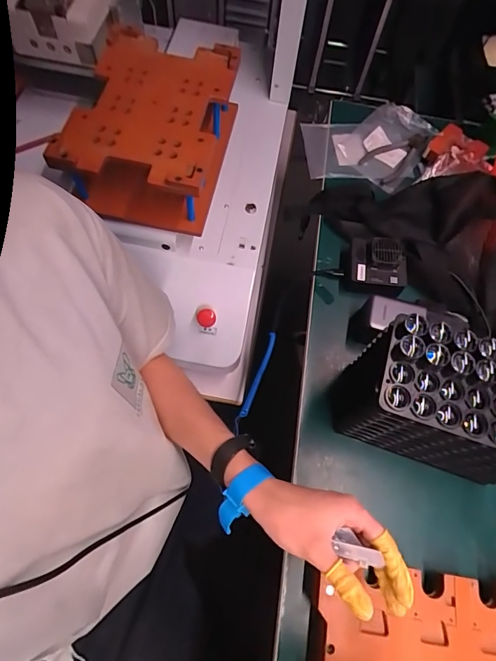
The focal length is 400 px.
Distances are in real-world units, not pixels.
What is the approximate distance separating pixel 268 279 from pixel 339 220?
245 millimetres

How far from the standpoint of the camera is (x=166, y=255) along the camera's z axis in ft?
1.935

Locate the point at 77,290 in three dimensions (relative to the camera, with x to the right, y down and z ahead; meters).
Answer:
(-0.122, -0.028, 0.282)

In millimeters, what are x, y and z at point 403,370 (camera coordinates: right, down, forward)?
(147, 38, 373)

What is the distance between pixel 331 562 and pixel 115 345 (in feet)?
0.829

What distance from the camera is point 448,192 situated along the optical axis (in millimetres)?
544

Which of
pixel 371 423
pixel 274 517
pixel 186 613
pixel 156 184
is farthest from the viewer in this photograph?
pixel 186 613

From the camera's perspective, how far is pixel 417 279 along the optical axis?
1.922ft

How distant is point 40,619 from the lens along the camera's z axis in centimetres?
31.5

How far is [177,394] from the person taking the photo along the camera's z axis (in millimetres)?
435

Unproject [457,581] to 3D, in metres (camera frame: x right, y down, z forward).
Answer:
(0.216, 0.260, 0.410)

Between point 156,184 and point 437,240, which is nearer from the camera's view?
point 156,184

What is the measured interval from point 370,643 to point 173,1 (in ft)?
5.281

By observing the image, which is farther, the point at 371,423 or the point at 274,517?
the point at 371,423

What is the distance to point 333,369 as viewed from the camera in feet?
1.752

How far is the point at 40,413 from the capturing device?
0.255 metres

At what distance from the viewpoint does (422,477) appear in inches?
18.84

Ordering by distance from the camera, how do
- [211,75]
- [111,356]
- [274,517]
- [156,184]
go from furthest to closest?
[211,75] → [156,184] → [274,517] → [111,356]

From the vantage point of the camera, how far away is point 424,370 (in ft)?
1.212

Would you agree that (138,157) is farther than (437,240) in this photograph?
No

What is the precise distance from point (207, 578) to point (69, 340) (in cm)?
55.0

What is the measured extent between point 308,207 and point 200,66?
0.245m

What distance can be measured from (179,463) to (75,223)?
1.024 ft
